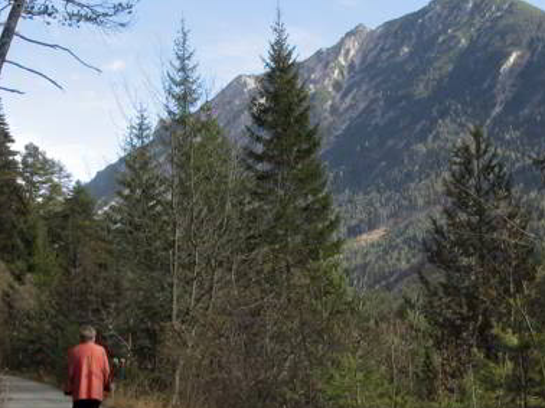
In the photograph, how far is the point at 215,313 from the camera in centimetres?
1703

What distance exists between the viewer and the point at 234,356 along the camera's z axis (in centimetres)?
1526

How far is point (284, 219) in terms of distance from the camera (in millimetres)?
30126

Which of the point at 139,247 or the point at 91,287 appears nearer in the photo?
the point at 139,247

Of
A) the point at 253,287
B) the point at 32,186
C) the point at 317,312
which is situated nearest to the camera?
the point at 317,312

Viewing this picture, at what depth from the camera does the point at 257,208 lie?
2324 cm

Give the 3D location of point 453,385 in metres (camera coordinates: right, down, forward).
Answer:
(1.91, 1.92, 8.46)

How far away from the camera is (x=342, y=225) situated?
33724 mm

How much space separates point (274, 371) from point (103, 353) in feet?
12.5

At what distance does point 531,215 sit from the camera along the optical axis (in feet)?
51.7

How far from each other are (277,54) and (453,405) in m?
27.5

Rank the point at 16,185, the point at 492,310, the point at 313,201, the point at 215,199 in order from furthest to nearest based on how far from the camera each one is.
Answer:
the point at 16,185
the point at 313,201
the point at 215,199
the point at 492,310

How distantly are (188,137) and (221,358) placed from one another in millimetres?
6951

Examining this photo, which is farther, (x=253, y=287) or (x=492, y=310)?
(x=253, y=287)

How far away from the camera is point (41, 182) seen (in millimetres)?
74430

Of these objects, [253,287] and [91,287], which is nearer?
[253,287]

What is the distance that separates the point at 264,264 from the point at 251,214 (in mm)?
3914

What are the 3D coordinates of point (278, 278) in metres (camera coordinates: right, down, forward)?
(0.13, 1.49, 15.85)

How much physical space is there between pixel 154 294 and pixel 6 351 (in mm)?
24542

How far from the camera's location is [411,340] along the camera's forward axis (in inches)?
436

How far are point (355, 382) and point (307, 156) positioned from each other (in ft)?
76.1

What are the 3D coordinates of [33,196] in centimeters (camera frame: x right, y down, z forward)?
(-2128, -65, 7011)

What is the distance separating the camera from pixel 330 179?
33.1 metres
